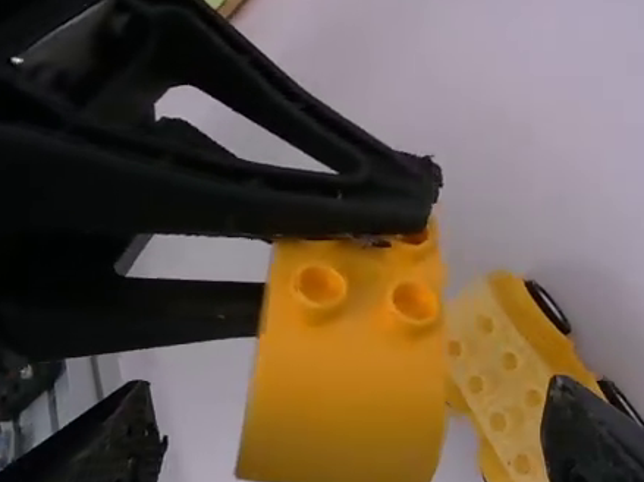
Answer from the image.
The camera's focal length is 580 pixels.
In camera coordinates, the yellow block seen at <345, 405> has a depth of 9.0 centimeters.
Aligning the claw with the yellow block seen at <345, 405> in the gripper's frame takes 0.1 centimeters left and 0.5 centimeters up.
